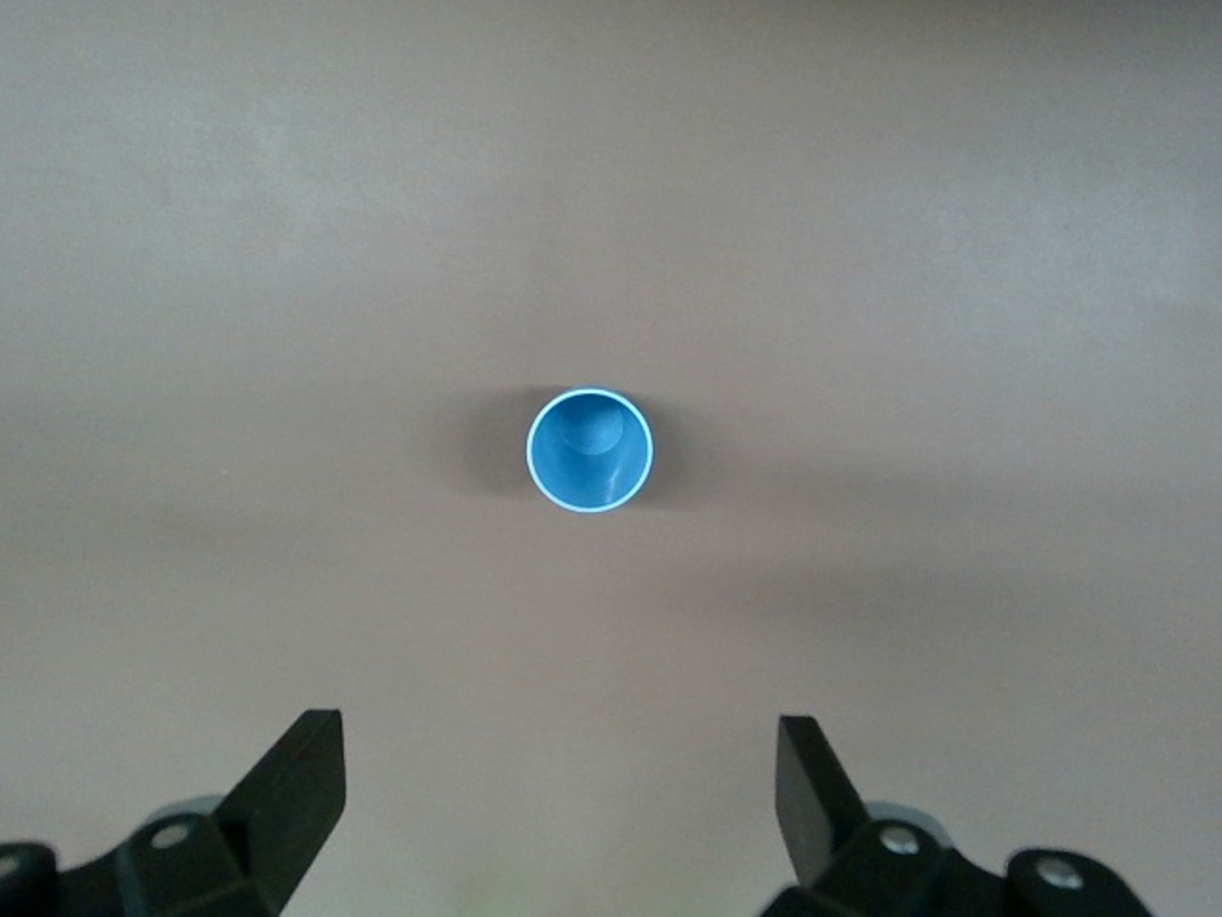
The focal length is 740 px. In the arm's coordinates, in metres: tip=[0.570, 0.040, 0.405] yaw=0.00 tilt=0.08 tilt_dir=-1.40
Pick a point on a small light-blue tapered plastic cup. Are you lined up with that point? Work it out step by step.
Small light-blue tapered plastic cup: at (587, 440)
Spot straight below the gripper: (589, 438)
Gap right in the image ~ -0.001 m
Gap up in the image ~ -0.002 m
Image right, in the arm's axes = (cos(yaw), sin(yaw)) = (cos(0.00), sin(0.00)) = (1.000, 0.000)
Image up, in the arm's axes = (-sin(yaw), cos(yaw)) = (0.000, 1.000)
Move = gap right * image right + gap up * image up = -0.001 * (1.000, 0.000) + (-0.002) * (0.000, 1.000) = (-0.001, -0.002) m
New position = tip + move = (0.570, 0.040) + (-0.001, -0.002) = (0.569, 0.038) m
Distance to move = sqrt((-0.001)**2 + (-0.002)**2) = 0.002 m
Lined up (within 0.02 m)? 0.002 < 0.02, so yes
